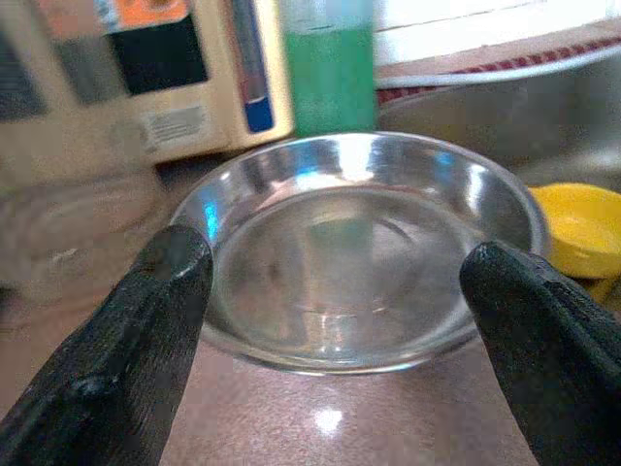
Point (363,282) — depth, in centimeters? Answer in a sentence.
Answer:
The camera is separated from point (363,282) by 17.9 centimeters.
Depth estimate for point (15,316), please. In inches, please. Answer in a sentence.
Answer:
The camera is separated from point (15,316) by 7.1 inches.
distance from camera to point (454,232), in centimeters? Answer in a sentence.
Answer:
The range from the camera to point (454,232) is 19.1 centimeters.
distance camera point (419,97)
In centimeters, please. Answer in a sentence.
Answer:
In camera coordinates, point (419,97) has a depth of 37.8 centimeters.
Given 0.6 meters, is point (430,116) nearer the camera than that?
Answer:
yep
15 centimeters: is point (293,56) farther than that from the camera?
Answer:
yep
